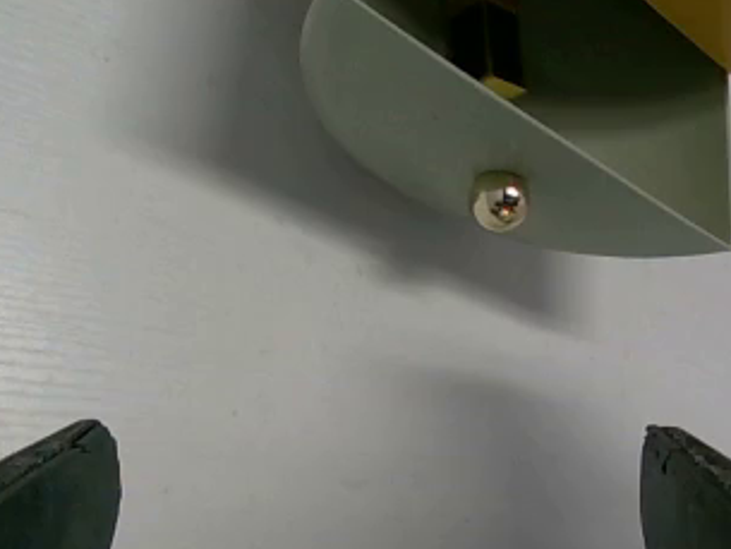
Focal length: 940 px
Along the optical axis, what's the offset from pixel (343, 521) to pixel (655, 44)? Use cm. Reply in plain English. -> The distance from the camera to pixel (655, 44) minus the distance to pixel (343, 521) comes out to 8.1 cm.
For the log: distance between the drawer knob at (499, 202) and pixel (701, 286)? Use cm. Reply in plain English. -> In the real scene, the drawer knob at (499, 202) and pixel (701, 286) are separated by 25.8 cm, point to point.
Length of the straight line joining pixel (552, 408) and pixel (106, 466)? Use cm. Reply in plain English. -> Going straight from pixel (552, 408) to pixel (106, 466) covers 31.2 cm.
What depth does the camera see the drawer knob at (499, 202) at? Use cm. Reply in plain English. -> Relative to the camera, the drawer knob at (499, 202) sits at a depth of 34.2 cm.
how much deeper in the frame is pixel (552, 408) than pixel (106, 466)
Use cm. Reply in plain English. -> How much farther pixel (552, 408) is than pixel (106, 466) from the camera: 28.3 cm.
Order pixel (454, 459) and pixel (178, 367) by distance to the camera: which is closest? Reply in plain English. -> Comparing pixel (454, 459) with pixel (178, 367), the nearer to the camera is pixel (178, 367).
